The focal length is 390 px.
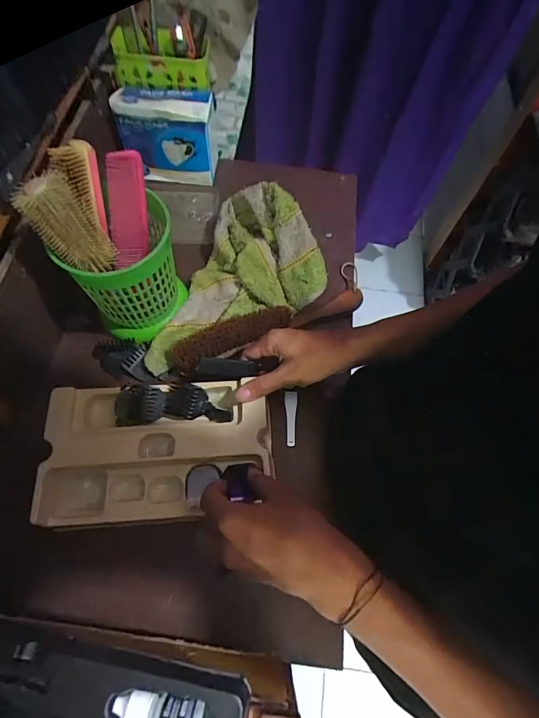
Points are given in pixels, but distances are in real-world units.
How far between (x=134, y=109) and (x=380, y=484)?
57.6cm

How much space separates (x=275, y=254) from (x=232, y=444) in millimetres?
262

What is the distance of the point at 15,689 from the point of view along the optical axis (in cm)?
21.2

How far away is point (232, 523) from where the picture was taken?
11.72 inches

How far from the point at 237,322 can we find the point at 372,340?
17.2cm

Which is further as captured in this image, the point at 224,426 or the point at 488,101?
the point at 488,101

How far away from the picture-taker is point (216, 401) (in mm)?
446

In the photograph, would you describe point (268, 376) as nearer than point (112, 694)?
No

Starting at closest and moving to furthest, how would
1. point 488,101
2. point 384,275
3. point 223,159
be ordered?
point 223,159 → point 488,101 → point 384,275

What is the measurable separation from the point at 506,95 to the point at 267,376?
120.0 cm

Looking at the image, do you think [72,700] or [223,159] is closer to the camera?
[72,700]

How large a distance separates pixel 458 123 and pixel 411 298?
60.0 cm

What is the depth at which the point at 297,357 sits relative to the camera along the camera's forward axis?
0.40 metres

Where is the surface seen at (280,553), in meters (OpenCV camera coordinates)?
(0.008, 0.137, 0.274)

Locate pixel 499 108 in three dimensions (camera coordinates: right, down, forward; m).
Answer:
(0.654, -0.714, 1.114)

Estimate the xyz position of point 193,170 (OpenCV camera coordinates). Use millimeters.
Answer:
(-116, -291, 602)

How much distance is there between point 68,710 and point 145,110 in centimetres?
61.4

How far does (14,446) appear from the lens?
0.43 m

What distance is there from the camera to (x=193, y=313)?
0.50 m

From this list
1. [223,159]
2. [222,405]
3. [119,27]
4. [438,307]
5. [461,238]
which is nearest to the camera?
[438,307]

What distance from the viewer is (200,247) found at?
1.876 feet

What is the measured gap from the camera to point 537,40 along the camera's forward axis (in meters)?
1.00

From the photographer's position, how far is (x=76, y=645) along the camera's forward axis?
0.755ft
